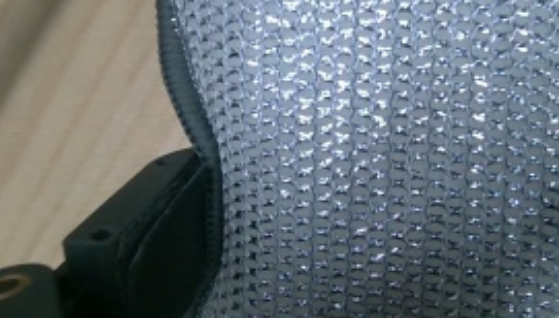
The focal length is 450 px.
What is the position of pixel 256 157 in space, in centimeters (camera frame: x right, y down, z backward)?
(-0.4, 0.0, -8.0)

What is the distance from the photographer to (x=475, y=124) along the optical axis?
0.073m

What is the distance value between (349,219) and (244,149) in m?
0.022

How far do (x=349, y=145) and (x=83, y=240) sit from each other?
0.042m

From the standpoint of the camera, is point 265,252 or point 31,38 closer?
point 265,252

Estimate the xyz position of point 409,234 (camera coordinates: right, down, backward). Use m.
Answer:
(0.023, 0.013, -0.077)

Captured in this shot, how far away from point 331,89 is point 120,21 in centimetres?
7.0

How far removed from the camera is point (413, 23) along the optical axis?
72 millimetres

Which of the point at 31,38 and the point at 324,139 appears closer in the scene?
the point at 324,139

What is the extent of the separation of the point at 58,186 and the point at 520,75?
11.5 cm

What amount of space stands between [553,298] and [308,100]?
0.056 m

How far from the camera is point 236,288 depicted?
8.6 cm

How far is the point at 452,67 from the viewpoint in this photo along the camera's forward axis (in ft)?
0.235

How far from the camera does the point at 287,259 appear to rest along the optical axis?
82 millimetres

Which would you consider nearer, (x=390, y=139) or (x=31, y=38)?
(x=390, y=139)

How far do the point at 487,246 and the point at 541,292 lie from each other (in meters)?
0.013

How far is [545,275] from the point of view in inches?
2.95

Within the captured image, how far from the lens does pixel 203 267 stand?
0.284 feet

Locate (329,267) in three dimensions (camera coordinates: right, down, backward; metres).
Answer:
(0.009, 0.019, -0.081)

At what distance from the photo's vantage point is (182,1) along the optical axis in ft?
0.257

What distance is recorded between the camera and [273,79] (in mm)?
77
